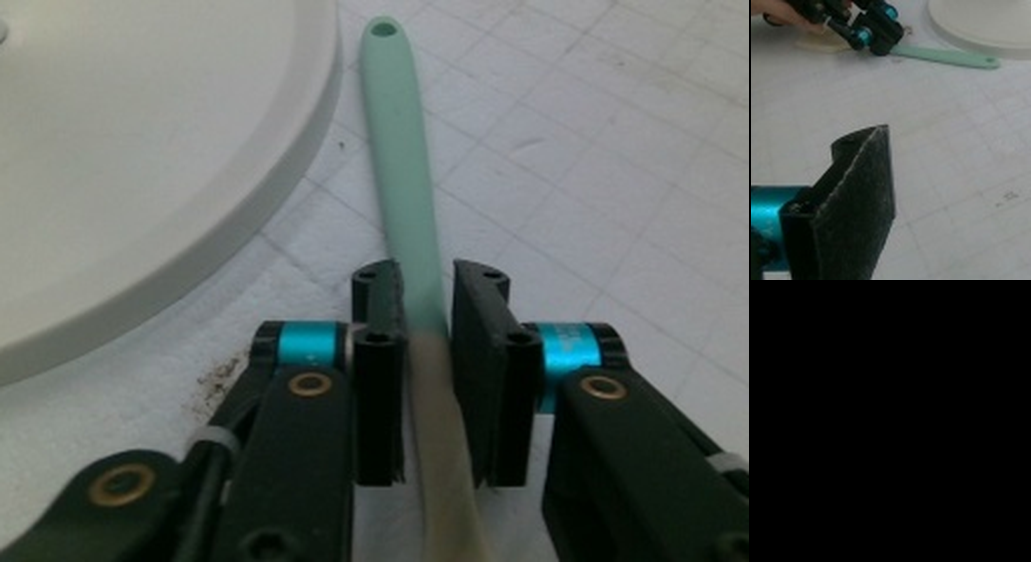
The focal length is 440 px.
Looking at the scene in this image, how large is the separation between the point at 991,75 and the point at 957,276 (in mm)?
186

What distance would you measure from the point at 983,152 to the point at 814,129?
135 mm

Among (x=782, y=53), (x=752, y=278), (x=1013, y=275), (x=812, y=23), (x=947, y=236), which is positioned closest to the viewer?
(x=752, y=278)

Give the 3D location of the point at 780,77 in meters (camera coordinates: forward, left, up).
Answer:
(0.425, 0.096, 0.056)

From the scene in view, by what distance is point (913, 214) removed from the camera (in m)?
0.273

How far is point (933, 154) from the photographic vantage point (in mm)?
307

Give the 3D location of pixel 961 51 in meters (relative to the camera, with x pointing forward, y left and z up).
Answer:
(0.390, -0.064, 0.080)

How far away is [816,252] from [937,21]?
0.379m

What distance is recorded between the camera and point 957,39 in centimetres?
39.8

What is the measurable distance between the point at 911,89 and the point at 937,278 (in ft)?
0.577

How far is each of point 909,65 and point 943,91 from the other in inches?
2.12

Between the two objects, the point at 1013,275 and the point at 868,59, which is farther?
the point at 868,59

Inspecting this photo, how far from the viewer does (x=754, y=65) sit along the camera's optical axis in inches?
17.77

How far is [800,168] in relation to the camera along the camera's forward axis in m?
0.329

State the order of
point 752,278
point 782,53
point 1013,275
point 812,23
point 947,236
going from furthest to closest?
point 782,53, point 812,23, point 947,236, point 1013,275, point 752,278

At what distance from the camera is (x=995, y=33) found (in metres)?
0.388

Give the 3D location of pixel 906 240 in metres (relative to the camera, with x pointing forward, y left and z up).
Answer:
(0.261, -0.010, -0.059)

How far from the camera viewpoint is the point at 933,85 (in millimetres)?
367

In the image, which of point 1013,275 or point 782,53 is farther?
point 782,53

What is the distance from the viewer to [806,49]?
455 mm

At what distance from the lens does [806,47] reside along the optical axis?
45.5cm

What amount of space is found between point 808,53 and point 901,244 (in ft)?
0.825
